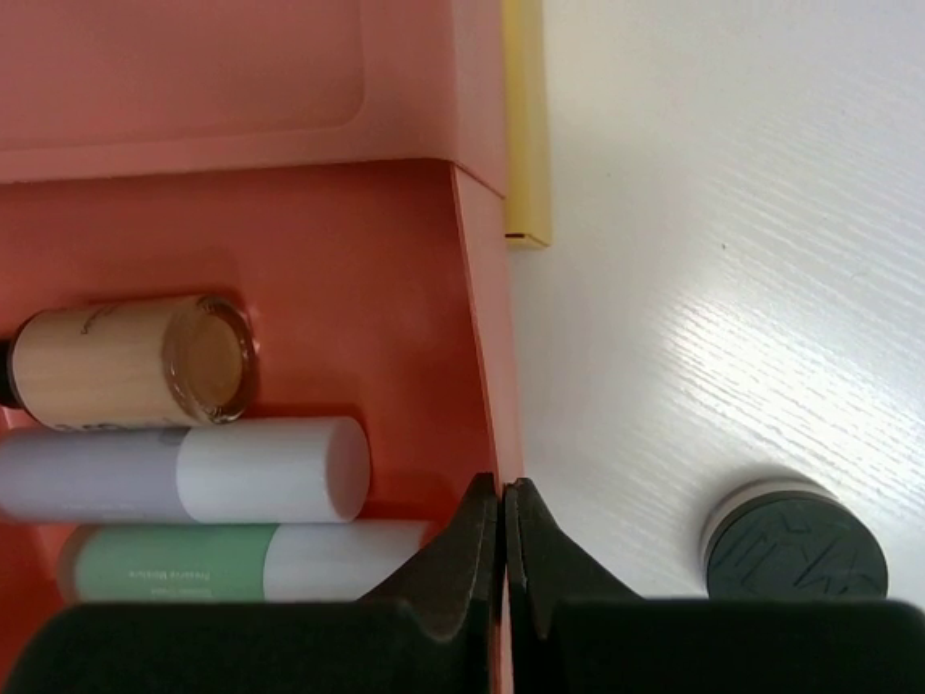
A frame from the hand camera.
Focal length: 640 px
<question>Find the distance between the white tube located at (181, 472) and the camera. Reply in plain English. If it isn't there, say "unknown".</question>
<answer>It's about 0.181 metres away.</answer>
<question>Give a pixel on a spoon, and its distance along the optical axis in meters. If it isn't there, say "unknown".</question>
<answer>unknown</answer>
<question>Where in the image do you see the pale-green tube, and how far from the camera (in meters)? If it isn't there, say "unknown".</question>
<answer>(230, 559), 0.188 metres</answer>
